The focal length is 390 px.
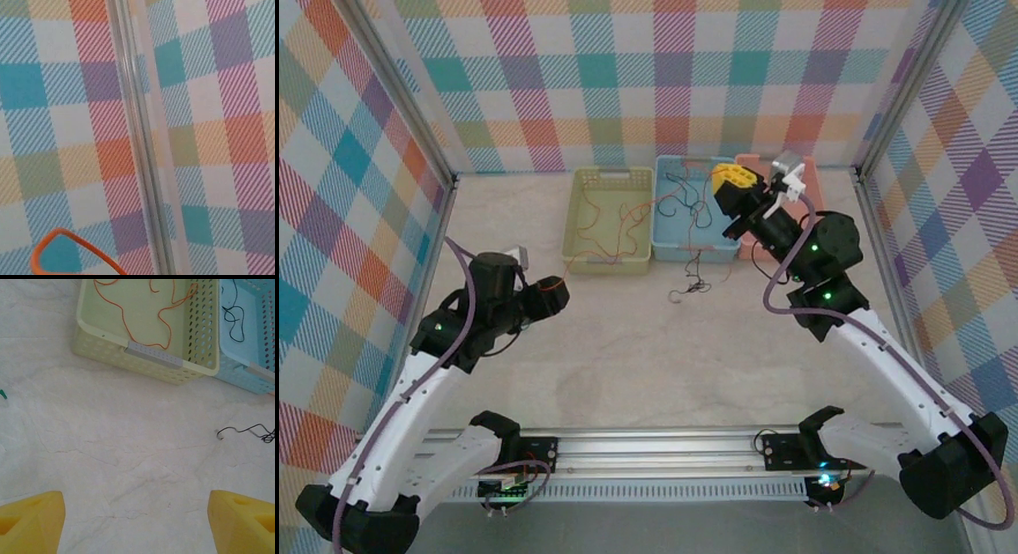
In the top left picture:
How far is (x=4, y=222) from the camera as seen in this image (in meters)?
0.75

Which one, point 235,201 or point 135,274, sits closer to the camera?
point 235,201

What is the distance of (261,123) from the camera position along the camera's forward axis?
2.117 feet

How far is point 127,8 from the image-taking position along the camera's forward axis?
2.983 feet

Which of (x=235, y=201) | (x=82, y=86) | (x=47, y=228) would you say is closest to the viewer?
(x=235, y=201)

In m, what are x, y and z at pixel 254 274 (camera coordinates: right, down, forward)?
(0.222, 0.263, 0.702)

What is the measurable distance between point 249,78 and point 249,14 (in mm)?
104

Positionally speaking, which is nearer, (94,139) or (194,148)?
(194,148)

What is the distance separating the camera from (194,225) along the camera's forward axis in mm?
829

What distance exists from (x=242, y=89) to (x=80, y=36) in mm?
387

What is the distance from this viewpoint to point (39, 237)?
778mm

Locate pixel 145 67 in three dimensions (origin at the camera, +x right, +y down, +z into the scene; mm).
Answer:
(21, -157, 892)

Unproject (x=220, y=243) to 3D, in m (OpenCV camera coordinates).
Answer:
(0.170, 0.217, 0.768)

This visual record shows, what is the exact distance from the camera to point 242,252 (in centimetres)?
72.2

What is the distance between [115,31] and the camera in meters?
0.91

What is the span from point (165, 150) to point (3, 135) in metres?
0.33

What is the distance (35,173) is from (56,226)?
0.12 meters

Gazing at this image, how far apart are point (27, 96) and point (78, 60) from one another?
14.0cm

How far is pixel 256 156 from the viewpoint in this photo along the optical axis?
662 mm

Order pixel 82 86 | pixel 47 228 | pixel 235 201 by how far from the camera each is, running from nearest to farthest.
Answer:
pixel 235 201 → pixel 47 228 → pixel 82 86

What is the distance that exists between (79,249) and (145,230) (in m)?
0.17

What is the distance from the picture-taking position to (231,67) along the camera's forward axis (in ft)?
2.25

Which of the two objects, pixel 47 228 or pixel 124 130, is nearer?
pixel 47 228
